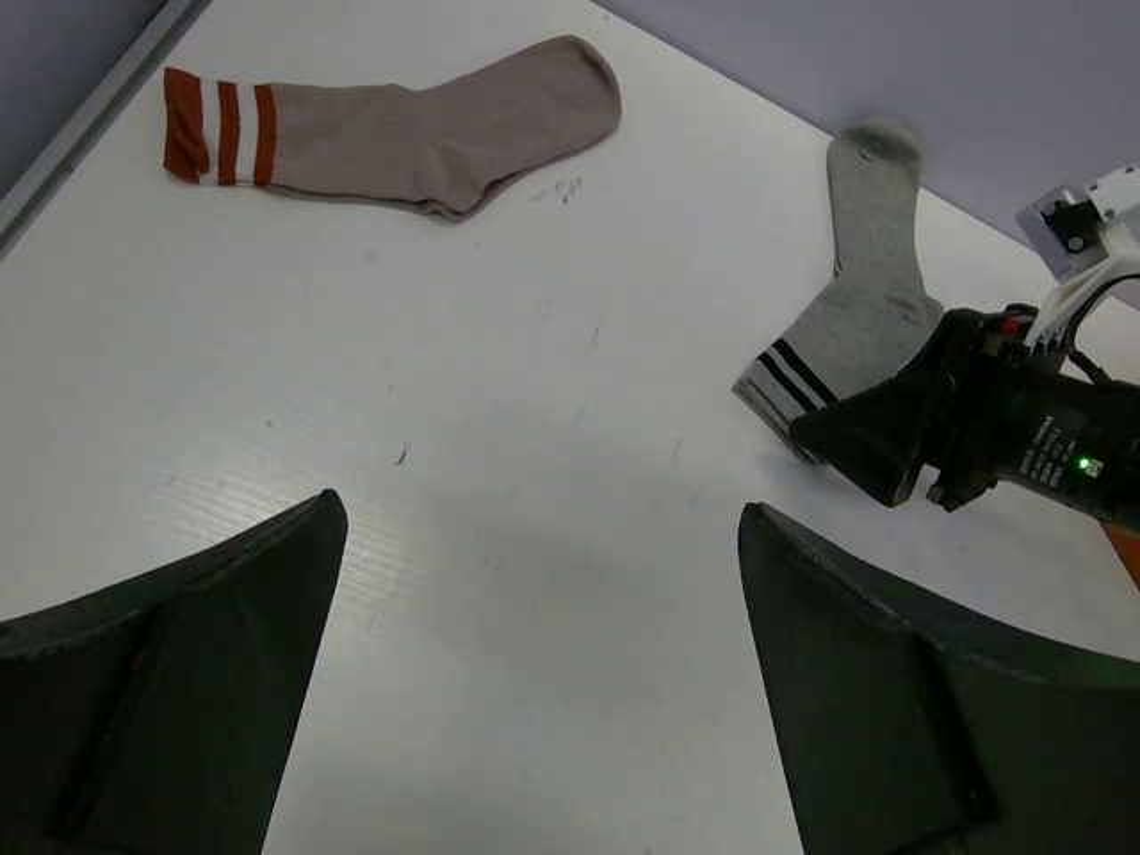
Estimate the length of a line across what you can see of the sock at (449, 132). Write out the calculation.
Physical size ≈ 28.6 cm
Endpoints: (165, 156), (618, 119)
Apparent size = sqrt((618 - 165)^2 + (156 - 119)^2) = 455 px
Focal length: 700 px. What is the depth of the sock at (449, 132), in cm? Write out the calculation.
Depth = focal length * physical size / apparent size = 700 * 28.6 / 455 = 44.0 cm
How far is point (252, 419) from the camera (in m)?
0.360
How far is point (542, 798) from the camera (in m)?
0.347
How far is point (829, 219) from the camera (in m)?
0.531
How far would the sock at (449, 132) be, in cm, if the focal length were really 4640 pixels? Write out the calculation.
Depth = focal length * physical size / apparent size = 4640 * 28.6 / 455 = 291.7 cm
